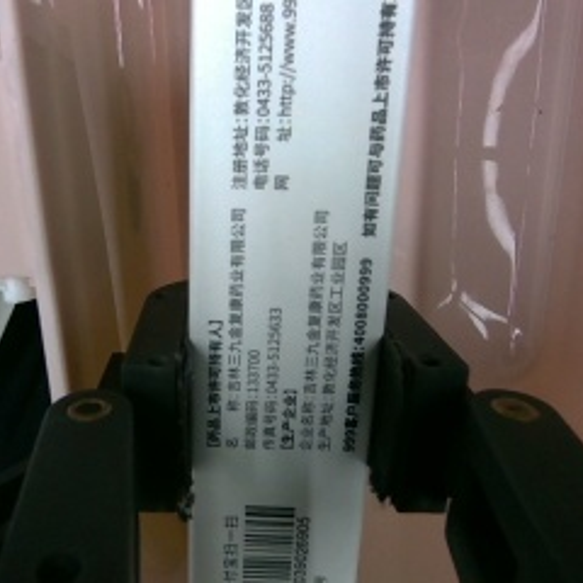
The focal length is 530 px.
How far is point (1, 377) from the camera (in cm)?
29.2
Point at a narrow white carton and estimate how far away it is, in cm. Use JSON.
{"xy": [300, 64], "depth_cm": 7.3}
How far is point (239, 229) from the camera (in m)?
0.080
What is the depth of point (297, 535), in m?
0.094
